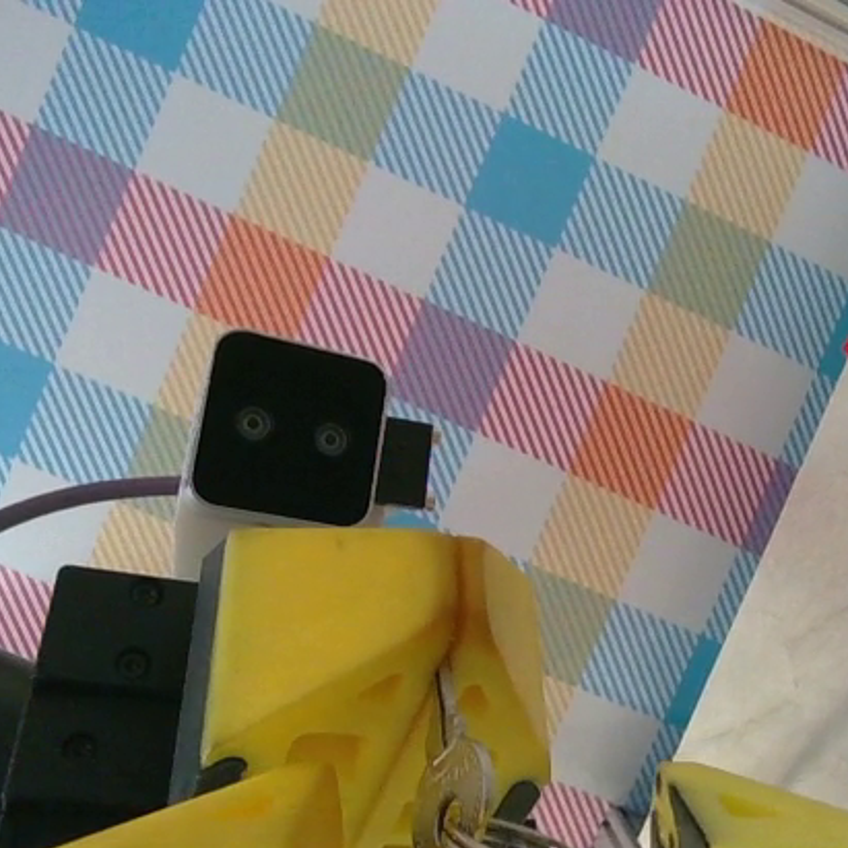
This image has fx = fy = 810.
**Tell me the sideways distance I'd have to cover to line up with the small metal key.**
left by 0.4 centimeters

